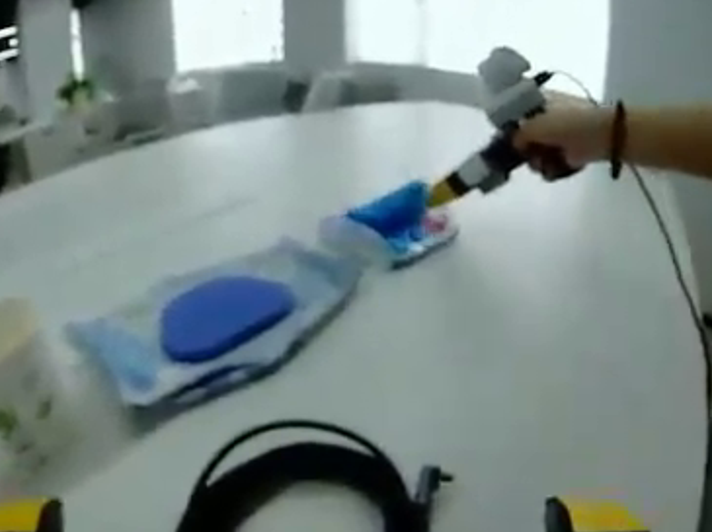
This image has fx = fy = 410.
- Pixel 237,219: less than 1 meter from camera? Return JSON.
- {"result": true}
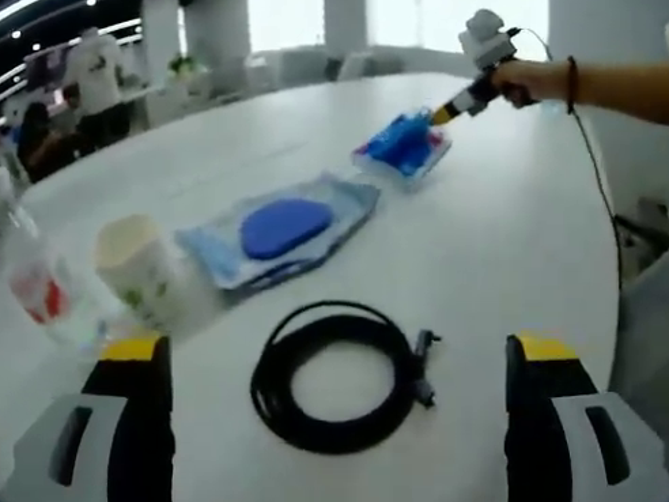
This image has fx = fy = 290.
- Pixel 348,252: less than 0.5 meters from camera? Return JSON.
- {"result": true}
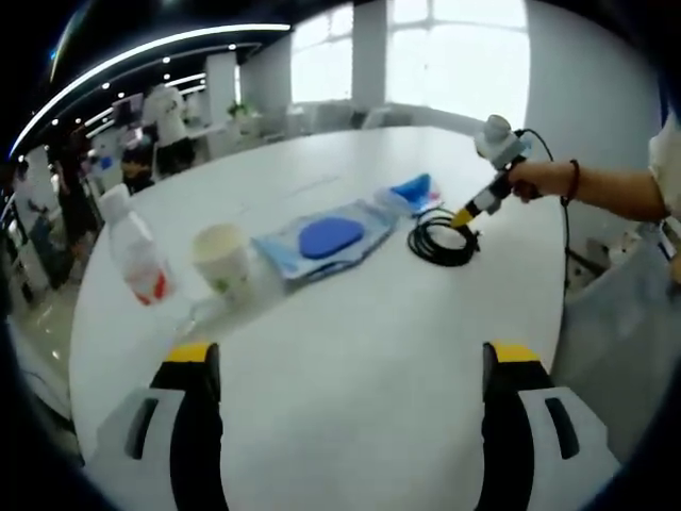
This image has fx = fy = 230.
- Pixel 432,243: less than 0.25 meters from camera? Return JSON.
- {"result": false}
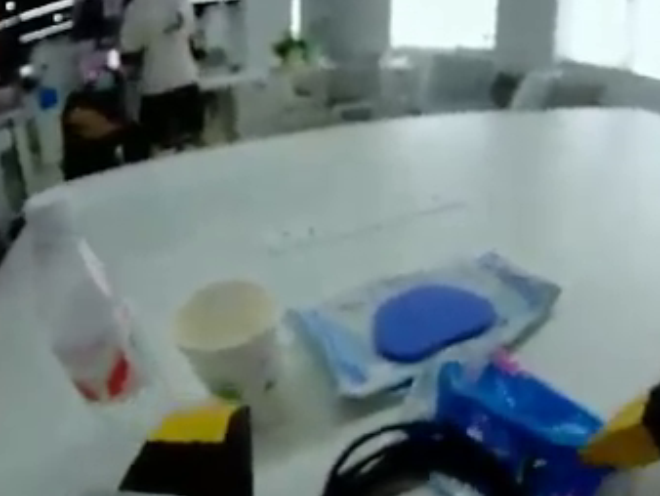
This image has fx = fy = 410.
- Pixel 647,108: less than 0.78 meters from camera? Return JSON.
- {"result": false}
